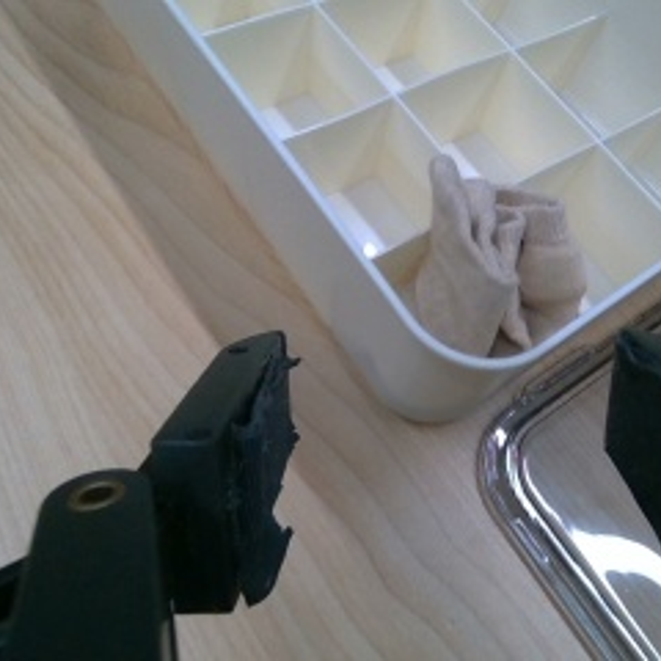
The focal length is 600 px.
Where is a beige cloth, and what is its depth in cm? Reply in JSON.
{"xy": [499, 290], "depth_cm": 19.0}
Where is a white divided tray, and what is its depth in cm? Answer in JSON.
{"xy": [599, 103], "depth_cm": 30.1}
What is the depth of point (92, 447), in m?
0.20
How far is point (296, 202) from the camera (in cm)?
18.3
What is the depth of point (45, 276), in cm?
22.6
